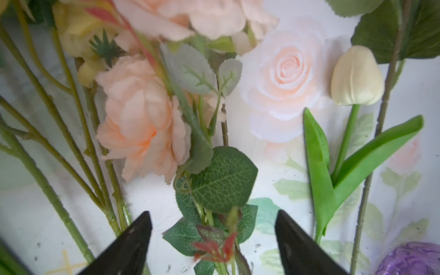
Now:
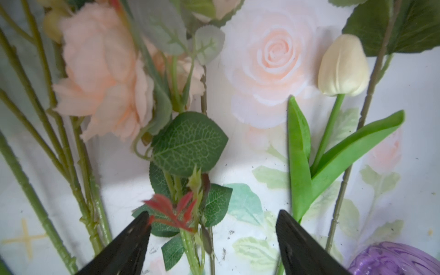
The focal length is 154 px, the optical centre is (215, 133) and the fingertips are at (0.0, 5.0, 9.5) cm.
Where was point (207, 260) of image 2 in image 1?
out of view
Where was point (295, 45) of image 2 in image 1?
[305, 59]
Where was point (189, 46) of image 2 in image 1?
[215, 85]
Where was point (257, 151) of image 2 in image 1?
[276, 165]
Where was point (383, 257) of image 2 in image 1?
[410, 258]
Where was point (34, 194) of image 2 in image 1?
[75, 228]
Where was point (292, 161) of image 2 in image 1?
[313, 171]
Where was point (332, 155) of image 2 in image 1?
[352, 164]
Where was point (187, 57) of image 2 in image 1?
[211, 92]
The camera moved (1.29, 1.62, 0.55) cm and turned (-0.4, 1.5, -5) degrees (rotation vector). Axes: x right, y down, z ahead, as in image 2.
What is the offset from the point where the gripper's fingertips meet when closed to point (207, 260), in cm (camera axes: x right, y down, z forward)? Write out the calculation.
Same point in image 1: out of view, so can't triangulate
Estimated depth ≈ 14.6 cm
Right of the camera ≈ -0.8 cm
Down from the camera ≈ 11.3 cm
From the fingertips = (right, down, depth) - fingertips = (-0.8, 11.3, 14.6) - (0.0, 5.0, 9.5) = (-0.8, 6.3, 5.1) cm
Is that point where the fingertips would close? no
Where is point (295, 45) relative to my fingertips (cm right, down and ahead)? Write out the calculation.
Same point in image 1: (305, 59)
Lens distortion: small, but non-square pixels can throw off triangulation
Estimated depth ≈ 13.5 cm
Right of the camera ≈ 7.0 cm
Down from the camera ≈ -7.2 cm
From the fingertips = (right, down, depth) - fingertips = (7.0, -7.2, 13.5) - (0.0, 5.0, 9.5) = (7.0, -12.2, 4.0) cm
Is that point where the fingertips would close? no
